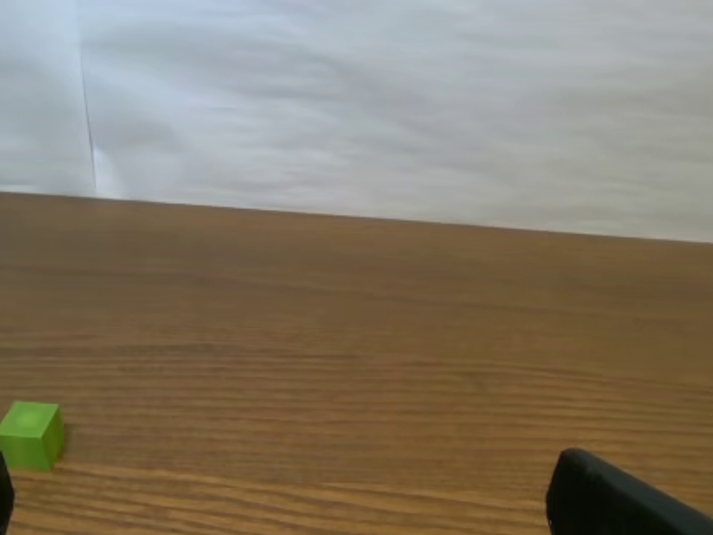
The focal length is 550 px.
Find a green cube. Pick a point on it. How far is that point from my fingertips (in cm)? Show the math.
Where the fingertips would meet: pixel (278, 477), depth ~ 9.9 cm
Green cube: pixel (31, 428), depth ~ 30.5 cm
Ahead = object depth - fingertip depth = 30.5 - 9.9 = 20.6 cm
Right of the fingertips ~ -13.7 cm
Down from the fingertips ~ 3.6 cm
Total distance = sqrt(ahead**2 + right**2 + down**2) = sqrt(20.6**2 + (-13.7)**2 + 3.6**2) = 25.0 cm
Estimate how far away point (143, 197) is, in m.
0.641
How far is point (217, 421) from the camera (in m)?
0.350
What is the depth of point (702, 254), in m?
0.600
